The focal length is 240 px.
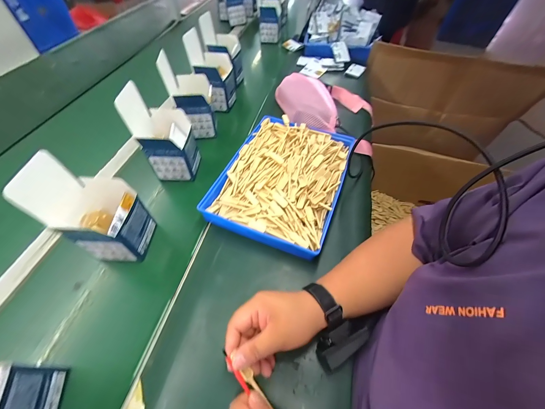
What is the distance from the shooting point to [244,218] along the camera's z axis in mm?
432

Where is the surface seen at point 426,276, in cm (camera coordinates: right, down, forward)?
(17.2, 8.0, 26.5)

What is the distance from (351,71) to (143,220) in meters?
0.78

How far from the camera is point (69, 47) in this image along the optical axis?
0.84 meters

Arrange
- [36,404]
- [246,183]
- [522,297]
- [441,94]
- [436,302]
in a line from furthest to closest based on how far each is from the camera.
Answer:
1. [441,94]
2. [246,183]
3. [36,404]
4. [436,302]
5. [522,297]

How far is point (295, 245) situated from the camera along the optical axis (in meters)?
0.39

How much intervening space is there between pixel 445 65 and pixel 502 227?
0.79 m

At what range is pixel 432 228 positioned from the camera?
0.32m

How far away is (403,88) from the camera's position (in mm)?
872

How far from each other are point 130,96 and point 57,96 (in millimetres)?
668

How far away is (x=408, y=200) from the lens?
1.07m

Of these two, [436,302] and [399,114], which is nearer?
[436,302]

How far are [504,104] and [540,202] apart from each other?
3.012 ft

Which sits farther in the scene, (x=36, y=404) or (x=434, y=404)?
(x=36, y=404)

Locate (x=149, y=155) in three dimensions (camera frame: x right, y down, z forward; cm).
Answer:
(-24.3, -9.7, 46.9)

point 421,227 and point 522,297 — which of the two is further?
point 421,227

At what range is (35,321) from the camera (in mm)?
441

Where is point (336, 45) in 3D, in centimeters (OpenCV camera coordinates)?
(22.1, -55.3, 82.3)

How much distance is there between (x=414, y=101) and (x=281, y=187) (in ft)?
2.56

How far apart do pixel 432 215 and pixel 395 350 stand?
0.18 meters

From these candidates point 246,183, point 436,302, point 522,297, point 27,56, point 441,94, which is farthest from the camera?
point 27,56

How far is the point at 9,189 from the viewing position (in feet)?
0.93

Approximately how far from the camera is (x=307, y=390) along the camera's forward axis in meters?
0.32
